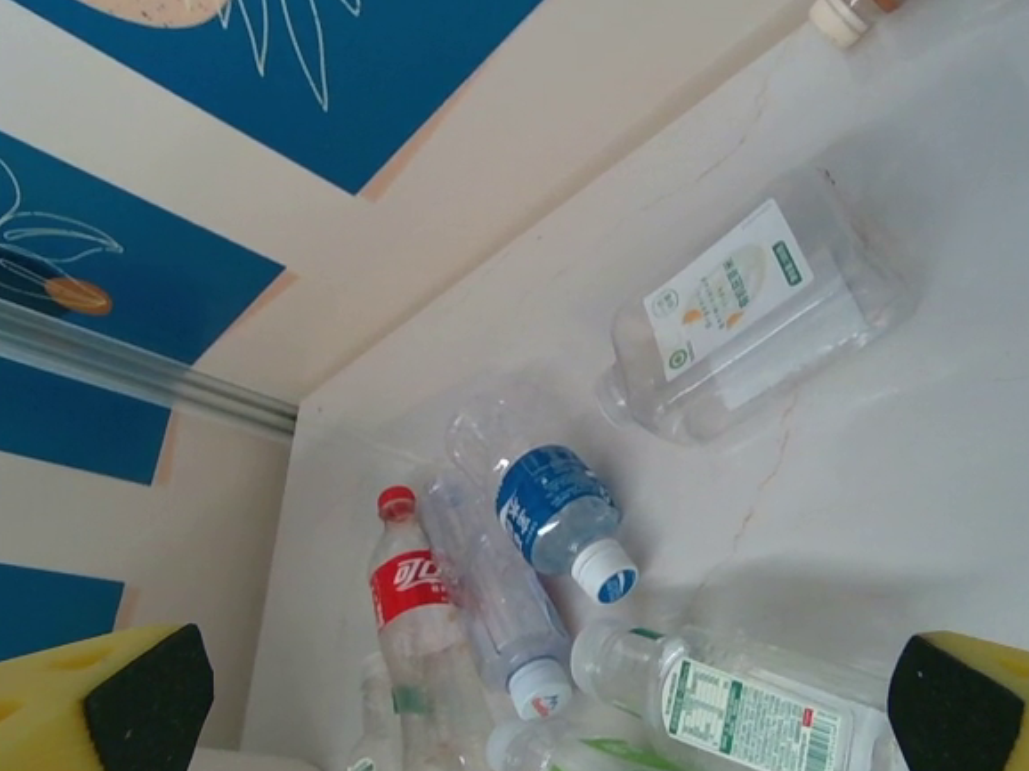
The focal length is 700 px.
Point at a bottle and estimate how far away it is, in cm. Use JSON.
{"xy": [789, 292], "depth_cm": 31.7}
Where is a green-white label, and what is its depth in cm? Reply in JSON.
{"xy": [759, 725], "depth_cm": 25.3}
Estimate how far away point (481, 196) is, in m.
0.579
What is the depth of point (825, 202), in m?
0.320
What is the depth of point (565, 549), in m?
0.389
